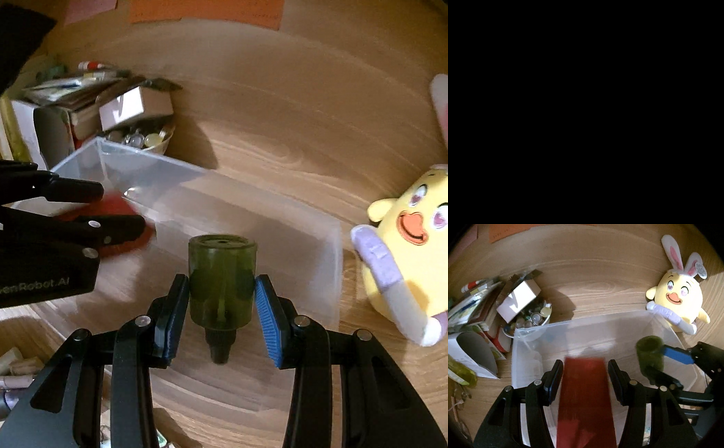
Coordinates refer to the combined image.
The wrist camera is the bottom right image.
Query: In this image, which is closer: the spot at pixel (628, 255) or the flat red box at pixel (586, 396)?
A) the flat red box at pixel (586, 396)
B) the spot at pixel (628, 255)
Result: A) the flat red box at pixel (586, 396)
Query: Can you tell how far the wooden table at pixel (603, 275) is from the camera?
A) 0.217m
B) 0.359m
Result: A) 0.217m
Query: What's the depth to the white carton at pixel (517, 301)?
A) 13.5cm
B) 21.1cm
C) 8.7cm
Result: A) 13.5cm
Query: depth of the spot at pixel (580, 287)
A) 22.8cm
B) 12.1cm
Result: A) 22.8cm
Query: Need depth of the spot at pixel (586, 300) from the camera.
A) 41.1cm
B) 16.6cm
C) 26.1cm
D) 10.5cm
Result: C) 26.1cm
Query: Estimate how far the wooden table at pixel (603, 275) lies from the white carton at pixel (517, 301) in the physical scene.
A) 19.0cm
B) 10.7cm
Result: A) 19.0cm
